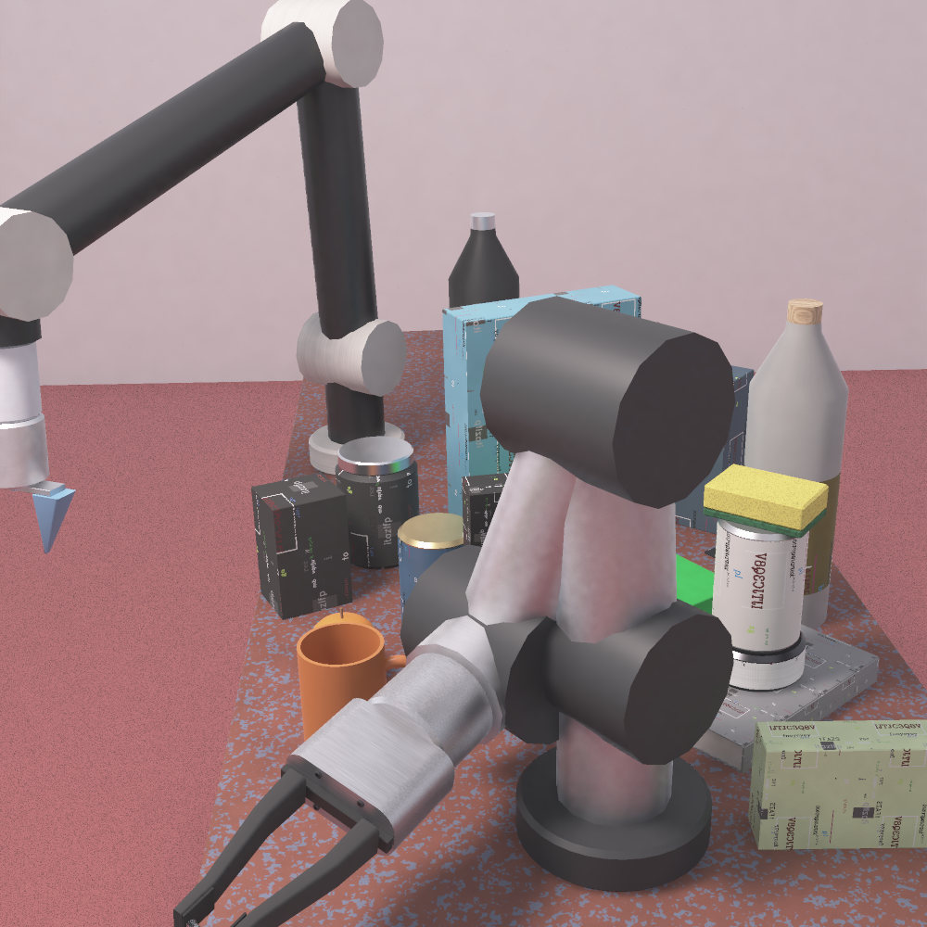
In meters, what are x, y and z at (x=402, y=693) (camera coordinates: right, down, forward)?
(-0.040, 0.151, 0.818)

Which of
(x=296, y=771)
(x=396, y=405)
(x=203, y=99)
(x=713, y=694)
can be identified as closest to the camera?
(x=296, y=771)

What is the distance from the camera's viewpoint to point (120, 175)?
3.825 ft

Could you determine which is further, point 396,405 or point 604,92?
point 604,92

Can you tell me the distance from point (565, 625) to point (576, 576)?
0.046 m

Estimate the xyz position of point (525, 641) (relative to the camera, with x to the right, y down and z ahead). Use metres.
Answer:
(0.041, 0.119, 0.838)

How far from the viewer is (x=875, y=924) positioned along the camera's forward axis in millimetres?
835

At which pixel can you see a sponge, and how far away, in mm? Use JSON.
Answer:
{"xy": [766, 501], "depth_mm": 998}

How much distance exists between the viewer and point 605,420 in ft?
2.365

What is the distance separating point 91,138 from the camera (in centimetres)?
377.7

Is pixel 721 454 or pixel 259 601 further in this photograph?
pixel 721 454

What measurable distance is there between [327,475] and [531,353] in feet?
2.749

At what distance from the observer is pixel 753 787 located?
0.919 metres

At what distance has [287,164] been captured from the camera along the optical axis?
380.0cm

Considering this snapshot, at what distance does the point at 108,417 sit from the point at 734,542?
305.4 cm

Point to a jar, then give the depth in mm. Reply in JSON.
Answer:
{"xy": [377, 497], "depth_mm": 1295}

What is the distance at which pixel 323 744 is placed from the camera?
0.794 meters

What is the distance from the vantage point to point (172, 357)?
4036 millimetres

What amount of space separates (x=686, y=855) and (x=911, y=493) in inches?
96.54
